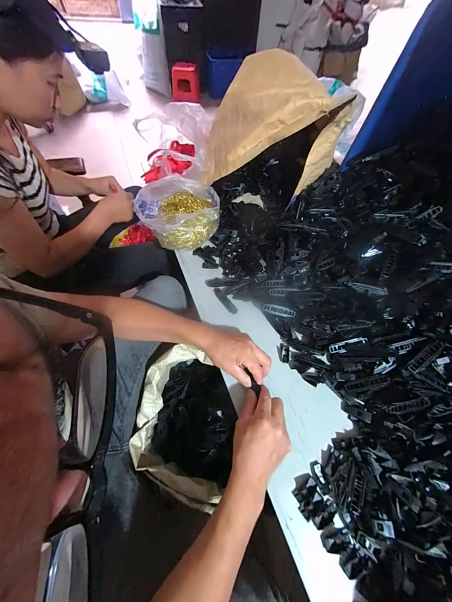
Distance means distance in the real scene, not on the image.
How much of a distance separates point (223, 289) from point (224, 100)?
0.588 metres

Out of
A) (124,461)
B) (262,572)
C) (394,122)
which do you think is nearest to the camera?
(262,572)

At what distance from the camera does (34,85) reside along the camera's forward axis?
1.243 ft

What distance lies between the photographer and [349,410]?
391 mm

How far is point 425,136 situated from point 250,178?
1.356ft

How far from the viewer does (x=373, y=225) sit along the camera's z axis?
461 mm

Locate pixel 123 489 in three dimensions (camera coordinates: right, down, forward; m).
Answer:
(-0.202, 0.372, 0.399)

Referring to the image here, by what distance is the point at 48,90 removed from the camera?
0.394 meters

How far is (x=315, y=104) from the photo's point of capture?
436 millimetres

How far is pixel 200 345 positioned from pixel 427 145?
2.258 ft

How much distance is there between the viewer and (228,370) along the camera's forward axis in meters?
0.386

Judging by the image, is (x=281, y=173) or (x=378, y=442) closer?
(x=378, y=442)

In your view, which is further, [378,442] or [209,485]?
[209,485]

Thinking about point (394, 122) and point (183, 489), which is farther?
point (394, 122)

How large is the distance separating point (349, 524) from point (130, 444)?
43.9 cm

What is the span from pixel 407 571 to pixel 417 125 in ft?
2.739

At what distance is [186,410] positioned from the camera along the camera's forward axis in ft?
1.687

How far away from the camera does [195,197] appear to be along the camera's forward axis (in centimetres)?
57.0

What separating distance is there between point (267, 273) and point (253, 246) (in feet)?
0.310

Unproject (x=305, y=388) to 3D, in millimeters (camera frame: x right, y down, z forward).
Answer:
(162, 179, 413)

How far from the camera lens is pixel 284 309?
1.521ft

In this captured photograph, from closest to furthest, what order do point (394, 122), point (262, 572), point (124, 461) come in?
point (262, 572) → point (124, 461) → point (394, 122)

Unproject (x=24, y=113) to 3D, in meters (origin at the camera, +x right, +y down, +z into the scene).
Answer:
(-0.406, -0.377, 0.406)
